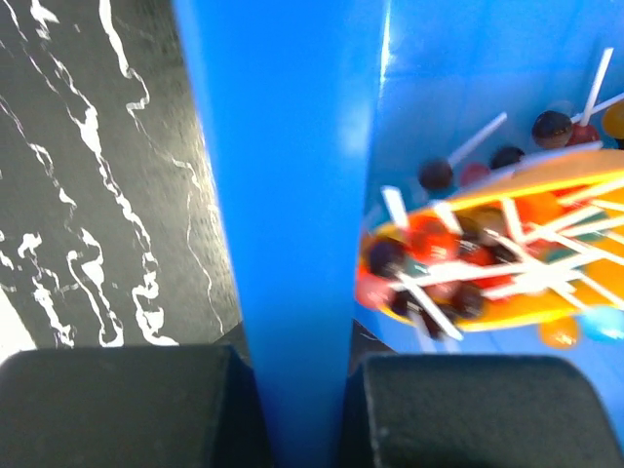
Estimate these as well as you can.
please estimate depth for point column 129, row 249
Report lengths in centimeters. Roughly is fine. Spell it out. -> twenty-nine centimetres
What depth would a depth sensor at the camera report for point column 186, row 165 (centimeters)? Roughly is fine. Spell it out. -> twenty-seven centimetres
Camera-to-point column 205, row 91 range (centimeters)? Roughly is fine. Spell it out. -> four centimetres
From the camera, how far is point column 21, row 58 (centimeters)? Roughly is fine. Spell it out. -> twenty-three centimetres
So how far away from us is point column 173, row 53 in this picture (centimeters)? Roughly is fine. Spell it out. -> twenty-four centimetres
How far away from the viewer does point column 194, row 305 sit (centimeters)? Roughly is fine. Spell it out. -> thirty-two centimetres
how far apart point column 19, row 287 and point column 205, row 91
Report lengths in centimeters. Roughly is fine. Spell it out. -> thirty-four centimetres
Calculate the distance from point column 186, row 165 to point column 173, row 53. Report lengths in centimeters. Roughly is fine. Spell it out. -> seven centimetres
